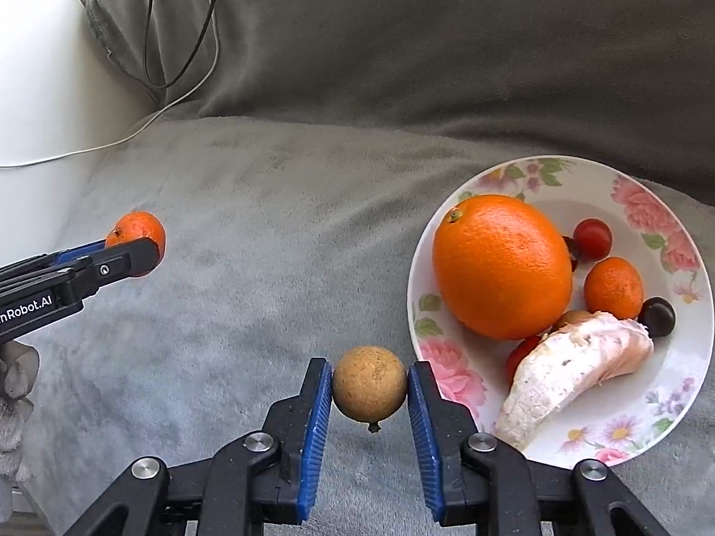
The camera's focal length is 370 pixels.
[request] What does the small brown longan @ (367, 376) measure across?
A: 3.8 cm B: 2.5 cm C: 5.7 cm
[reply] B
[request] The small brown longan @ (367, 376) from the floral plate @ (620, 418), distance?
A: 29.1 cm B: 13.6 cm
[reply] B
